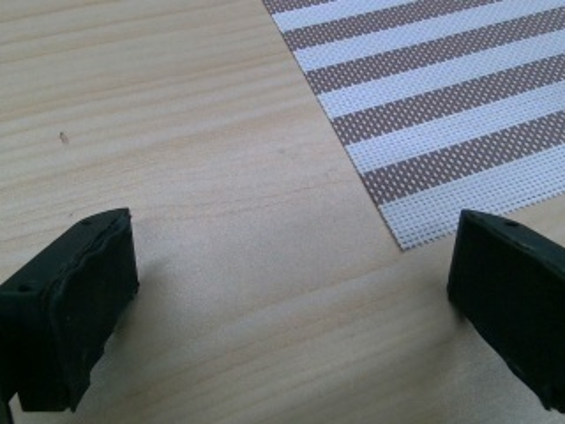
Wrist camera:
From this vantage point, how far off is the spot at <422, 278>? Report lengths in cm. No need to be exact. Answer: It's about 10 cm away.
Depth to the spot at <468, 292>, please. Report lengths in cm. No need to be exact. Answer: 8 cm or so.
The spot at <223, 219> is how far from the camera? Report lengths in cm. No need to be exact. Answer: About 11 cm.
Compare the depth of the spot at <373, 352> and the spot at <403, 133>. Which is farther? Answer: It would be the spot at <403, 133>.
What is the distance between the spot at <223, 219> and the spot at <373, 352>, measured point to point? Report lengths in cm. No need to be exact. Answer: That's roughly 5 cm.
